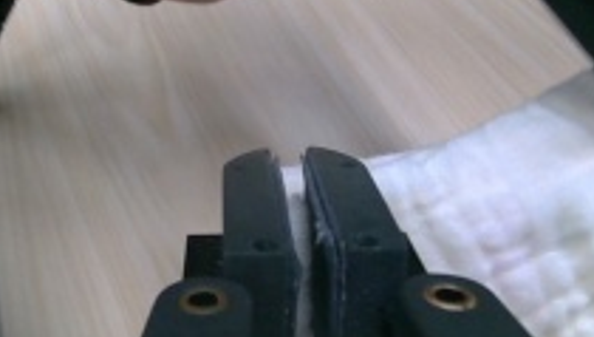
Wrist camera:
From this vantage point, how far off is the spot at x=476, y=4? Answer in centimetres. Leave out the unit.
25.8
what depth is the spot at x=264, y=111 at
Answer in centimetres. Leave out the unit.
23.1
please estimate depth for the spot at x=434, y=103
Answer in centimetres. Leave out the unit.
22.6
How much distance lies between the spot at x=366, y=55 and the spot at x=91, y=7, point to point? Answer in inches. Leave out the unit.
5.2
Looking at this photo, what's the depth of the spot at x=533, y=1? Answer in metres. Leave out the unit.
0.256
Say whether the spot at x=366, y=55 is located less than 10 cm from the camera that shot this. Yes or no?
No.
